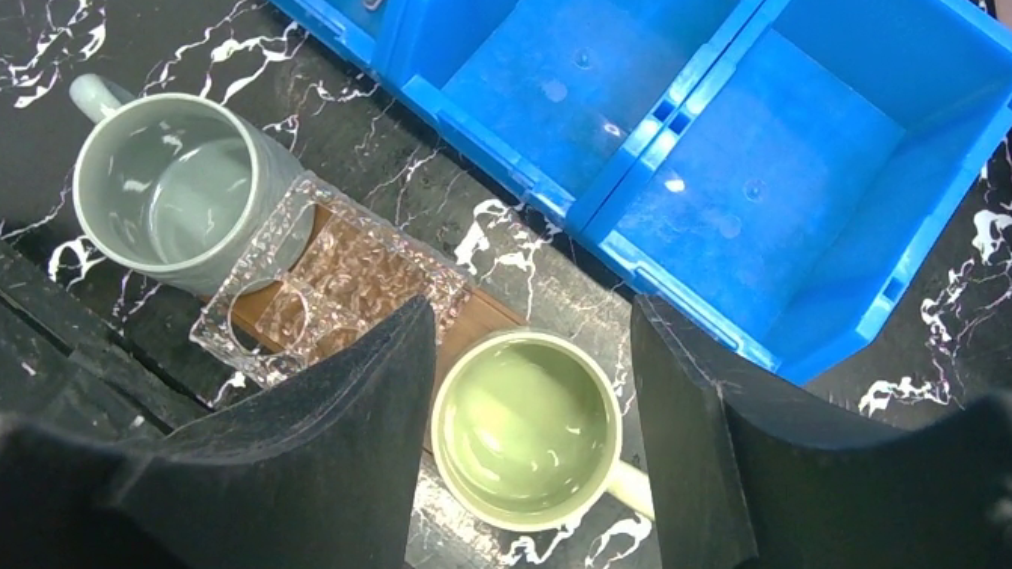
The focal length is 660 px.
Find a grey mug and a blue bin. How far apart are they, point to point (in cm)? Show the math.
Grey mug: at (183, 174), depth ~ 39.2 cm
Blue bin: at (774, 215), depth ~ 45.4 cm
Gap across the image ~ 37.8 cm
Depth gap = 45.4 - 39.2 = 6.2 cm
Straight-line distance = sqrt(gap across the image**2 + depth gap**2) = sqrt(37.8**2 + 6.2**2) = 38.3 cm
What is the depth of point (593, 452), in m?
0.334
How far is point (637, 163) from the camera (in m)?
0.341
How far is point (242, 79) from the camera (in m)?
0.450
